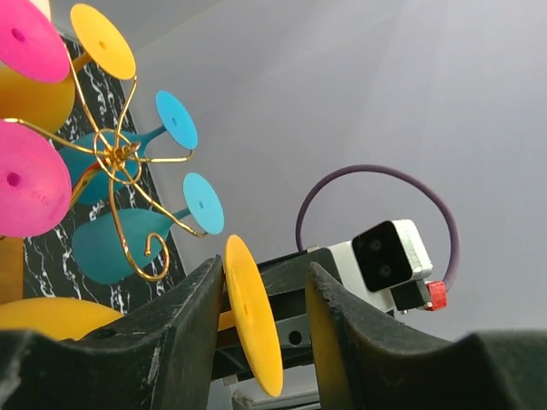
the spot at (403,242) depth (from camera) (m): 0.227
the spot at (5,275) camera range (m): 0.482
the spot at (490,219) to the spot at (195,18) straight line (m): 0.871
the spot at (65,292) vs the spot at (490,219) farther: spot at (490,219)
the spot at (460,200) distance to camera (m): 0.756
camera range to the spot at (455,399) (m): 0.036
